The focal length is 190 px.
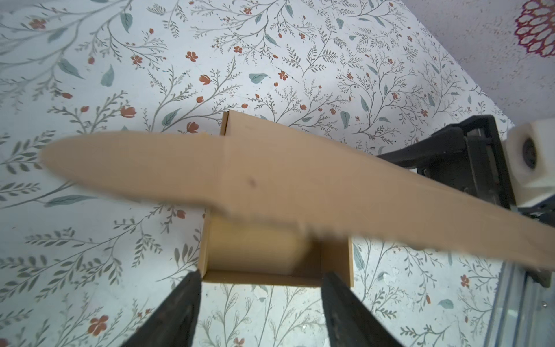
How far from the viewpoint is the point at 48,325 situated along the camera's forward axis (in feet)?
0.52

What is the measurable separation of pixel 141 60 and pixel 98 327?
0.893ft

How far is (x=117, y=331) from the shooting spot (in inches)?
6.66

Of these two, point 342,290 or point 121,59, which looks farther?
point 121,59

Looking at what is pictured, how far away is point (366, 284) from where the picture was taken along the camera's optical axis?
24.3cm

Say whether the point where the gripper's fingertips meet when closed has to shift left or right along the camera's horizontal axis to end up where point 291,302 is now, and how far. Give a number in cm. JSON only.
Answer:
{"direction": "right", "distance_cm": 3.1}

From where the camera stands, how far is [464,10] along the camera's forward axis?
1.654 feet

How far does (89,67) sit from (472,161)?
1.298 ft

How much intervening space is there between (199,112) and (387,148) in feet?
0.99

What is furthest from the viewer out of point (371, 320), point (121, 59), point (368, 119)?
point (368, 119)

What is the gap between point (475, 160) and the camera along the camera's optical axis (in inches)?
6.24

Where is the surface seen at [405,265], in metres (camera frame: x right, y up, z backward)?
(0.197, -0.122, -0.269)

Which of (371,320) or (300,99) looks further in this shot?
(300,99)

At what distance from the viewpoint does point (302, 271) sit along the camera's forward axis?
22.6 cm

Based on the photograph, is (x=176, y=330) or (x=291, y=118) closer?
(x=176, y=330)

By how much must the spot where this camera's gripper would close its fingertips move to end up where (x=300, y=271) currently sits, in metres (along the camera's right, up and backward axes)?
(0.042, -0.059, -0.130)

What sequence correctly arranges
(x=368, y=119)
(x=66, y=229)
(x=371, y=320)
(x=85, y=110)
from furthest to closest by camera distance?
(x=368, y=119) → (x=85, y=110) → (x=66, y=229) → (x=371, y=320)

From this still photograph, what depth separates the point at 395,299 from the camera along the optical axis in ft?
0.82

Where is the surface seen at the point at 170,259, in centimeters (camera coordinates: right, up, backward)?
(-9.3, -8.3, -19.5)

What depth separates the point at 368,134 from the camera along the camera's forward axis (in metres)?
0.32

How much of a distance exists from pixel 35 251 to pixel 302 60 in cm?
39.2

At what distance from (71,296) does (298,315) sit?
0.701 ft

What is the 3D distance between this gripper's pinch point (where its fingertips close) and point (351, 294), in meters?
0.04

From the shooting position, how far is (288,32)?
0.34m

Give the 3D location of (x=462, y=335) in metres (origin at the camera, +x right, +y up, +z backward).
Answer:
(0.273, -0.210, -0.266)

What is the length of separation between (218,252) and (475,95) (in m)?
0.67

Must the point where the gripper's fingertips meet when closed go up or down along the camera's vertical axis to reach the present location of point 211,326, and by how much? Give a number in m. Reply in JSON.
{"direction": "down", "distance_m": 0.090}
